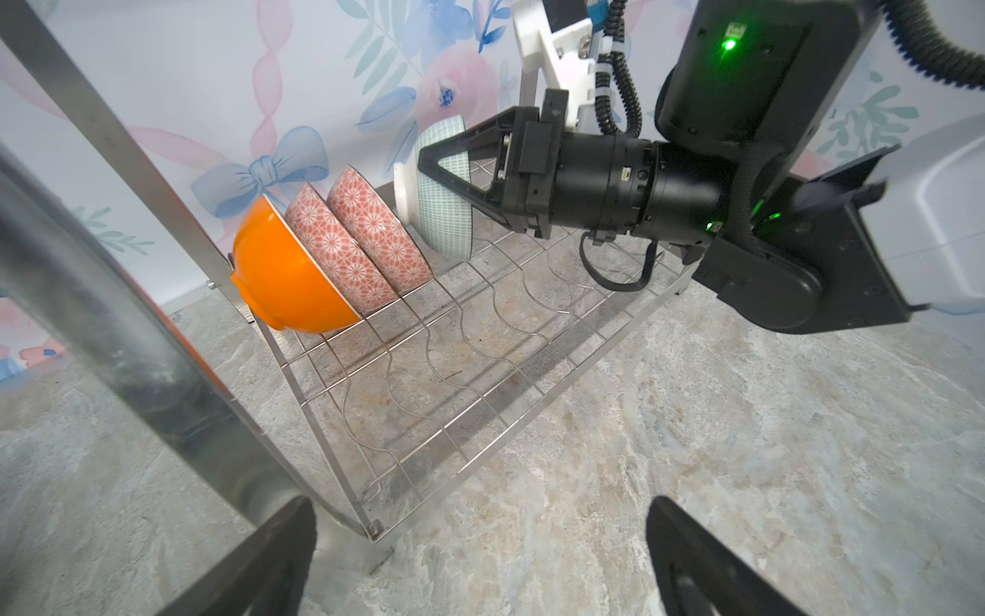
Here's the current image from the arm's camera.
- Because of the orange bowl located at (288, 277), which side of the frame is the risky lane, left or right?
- Left
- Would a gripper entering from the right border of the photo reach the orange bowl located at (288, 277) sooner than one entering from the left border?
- No
